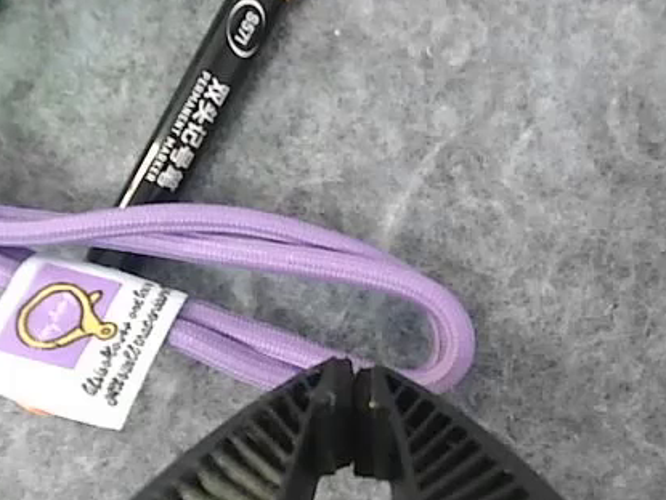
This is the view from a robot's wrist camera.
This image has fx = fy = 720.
Query: From this vantage point, how far off is the surface at (x=479, y=262)? In m, please.
Result: Approx. 0.145 m.
Query: Estimate how far from the lens the surface at (x=482, y=189) is. In m, please.
Result: Approx. 0.147 m.
Query: What's the depth to the surface at (x=280, y=369)? In m, please.
Result: Approx. 0.142 m.
Query: camera to the surface at (x=148, y=468) distance pls
In m, please.
Result: Approx. 0.149 m.
Query: Say the depth of the surface at (x=612, y=314). In m, please.
Result: Approx. 0.138 m.
Query: More than 0.08 m between the camera and the surface at (x=461, y=212)? Yes or no?
Result: Yes.
Query: How far does the surface at (x=310, y=226) lie from the point of view of this shot? In m, please.
Result: Approx. 0.137 m.
